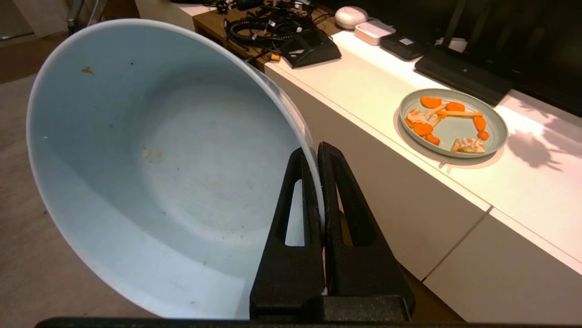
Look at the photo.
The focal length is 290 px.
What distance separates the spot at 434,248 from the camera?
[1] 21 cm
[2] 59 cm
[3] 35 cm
2

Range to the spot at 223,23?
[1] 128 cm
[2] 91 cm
2

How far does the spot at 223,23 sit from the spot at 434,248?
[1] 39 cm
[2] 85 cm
2

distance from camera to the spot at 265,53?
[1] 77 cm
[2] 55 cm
1

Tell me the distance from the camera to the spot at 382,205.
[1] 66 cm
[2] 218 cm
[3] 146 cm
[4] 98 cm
1

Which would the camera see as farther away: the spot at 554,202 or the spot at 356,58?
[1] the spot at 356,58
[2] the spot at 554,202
1

